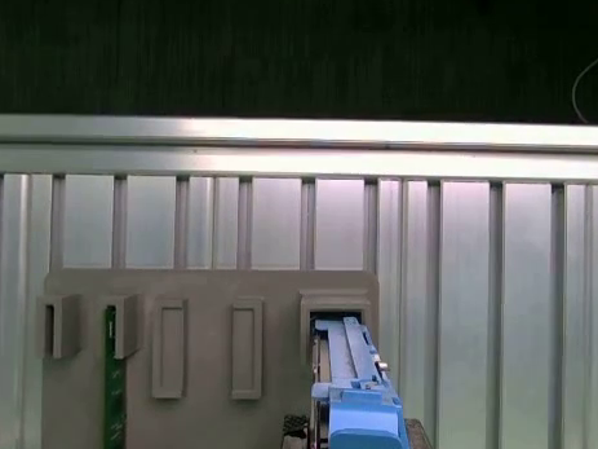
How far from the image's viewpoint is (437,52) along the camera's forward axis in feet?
3.65

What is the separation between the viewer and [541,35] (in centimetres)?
110.9

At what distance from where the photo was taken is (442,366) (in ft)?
1.05

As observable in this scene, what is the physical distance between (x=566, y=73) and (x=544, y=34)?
10.0cm

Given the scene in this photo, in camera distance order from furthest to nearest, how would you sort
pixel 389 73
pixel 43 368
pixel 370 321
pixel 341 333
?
pixel 389 73 → pixel 43 368 → pixel 370 321 → pixel 341 333

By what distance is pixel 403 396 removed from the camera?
32.0 centimetres

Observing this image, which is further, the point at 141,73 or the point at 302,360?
the point at 141,73

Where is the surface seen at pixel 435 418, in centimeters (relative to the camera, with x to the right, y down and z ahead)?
(8.6, 12.2, 31.9)

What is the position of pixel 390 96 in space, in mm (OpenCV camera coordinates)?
(202, -281, 1111)

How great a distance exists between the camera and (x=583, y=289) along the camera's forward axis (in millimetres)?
316

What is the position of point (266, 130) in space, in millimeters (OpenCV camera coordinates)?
(-20, -59, 322)

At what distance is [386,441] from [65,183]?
0.28 meters

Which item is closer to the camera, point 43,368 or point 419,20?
point 43,368

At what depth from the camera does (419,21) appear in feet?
3.66

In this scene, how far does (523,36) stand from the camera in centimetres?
111.0

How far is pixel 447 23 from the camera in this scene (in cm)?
111.5

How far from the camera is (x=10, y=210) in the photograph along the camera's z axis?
0.33 m

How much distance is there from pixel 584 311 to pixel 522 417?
0.255ft

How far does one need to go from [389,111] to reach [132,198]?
2.859 feet

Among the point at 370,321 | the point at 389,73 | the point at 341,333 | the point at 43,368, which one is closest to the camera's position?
the point at 341,333

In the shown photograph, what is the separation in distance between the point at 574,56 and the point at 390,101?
428 mm

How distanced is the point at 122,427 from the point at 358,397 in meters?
0.22

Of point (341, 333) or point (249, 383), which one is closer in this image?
point (341, 333)
